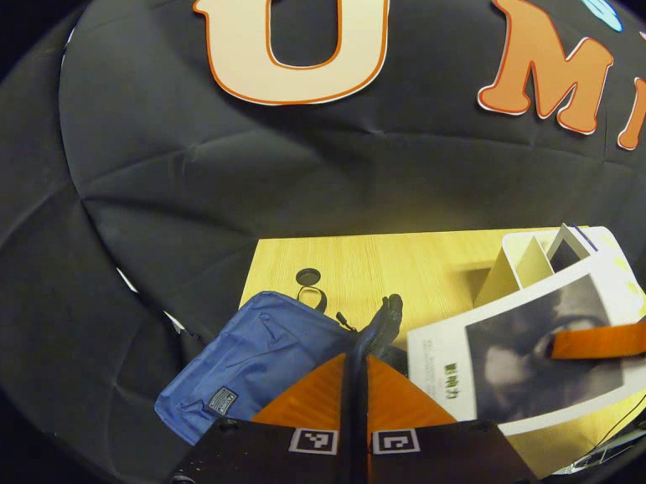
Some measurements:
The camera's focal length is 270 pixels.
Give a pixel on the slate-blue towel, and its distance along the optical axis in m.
I'd need a view that shows the slate-blue towel, and this one doesn't.
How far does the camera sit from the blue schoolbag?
about 0.335 metres
